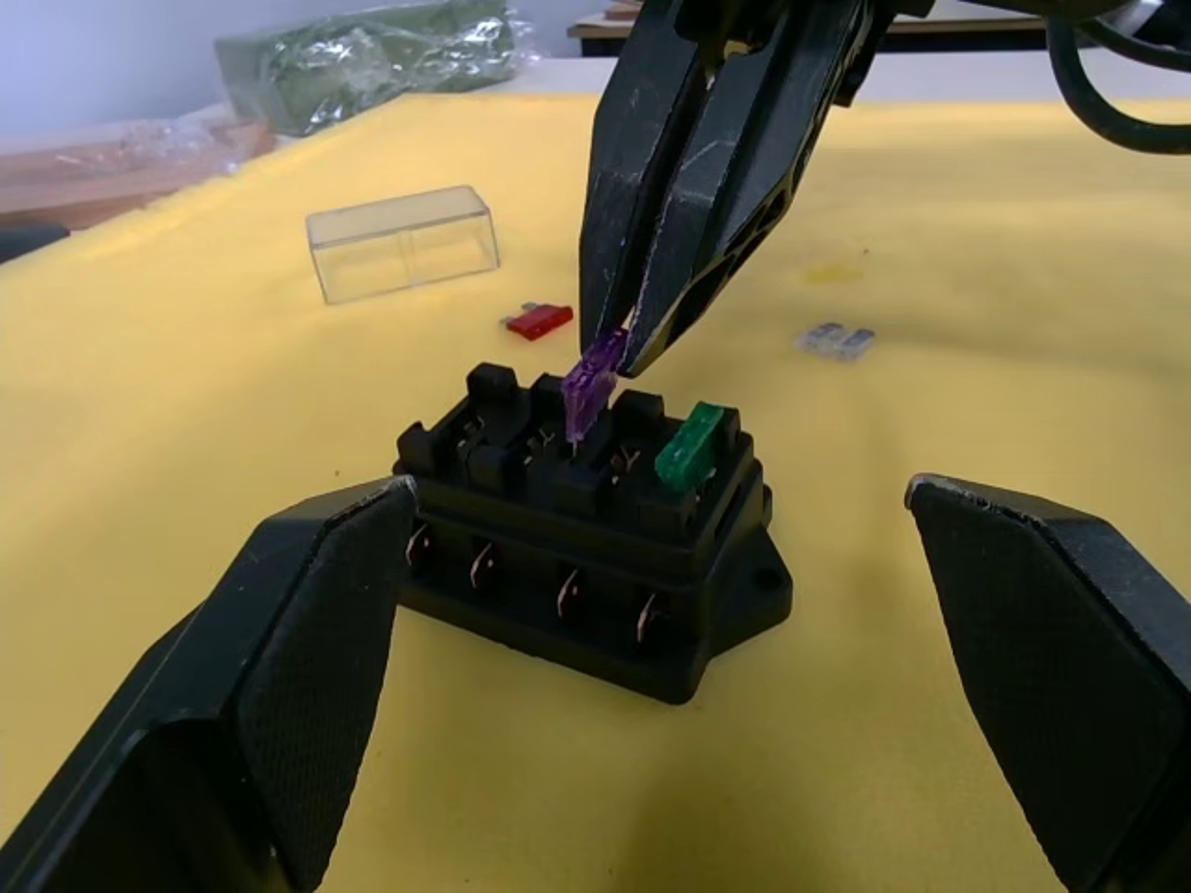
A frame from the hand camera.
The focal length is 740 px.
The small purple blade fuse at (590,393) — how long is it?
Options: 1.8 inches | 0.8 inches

0.8 inches

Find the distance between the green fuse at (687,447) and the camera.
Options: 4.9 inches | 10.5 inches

4.9 inches

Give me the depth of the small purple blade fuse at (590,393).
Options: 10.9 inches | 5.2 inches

5.2 inches

